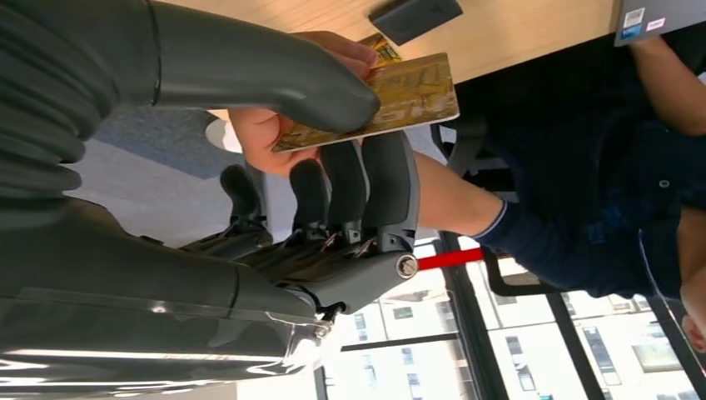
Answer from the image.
The camera sees the spot at pixel x=524, y=228 at a depth of 19 inches.
